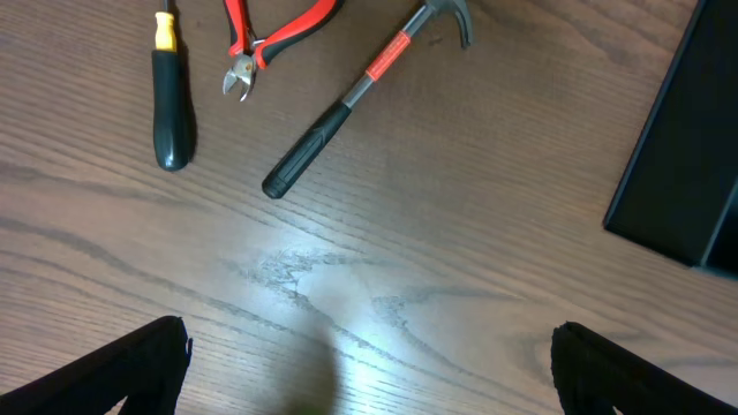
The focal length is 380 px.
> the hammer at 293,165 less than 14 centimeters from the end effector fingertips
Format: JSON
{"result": false}
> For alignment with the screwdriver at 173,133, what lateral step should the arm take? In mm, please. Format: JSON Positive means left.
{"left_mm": 128}
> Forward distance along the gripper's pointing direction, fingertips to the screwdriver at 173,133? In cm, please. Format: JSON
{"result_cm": 16.8}
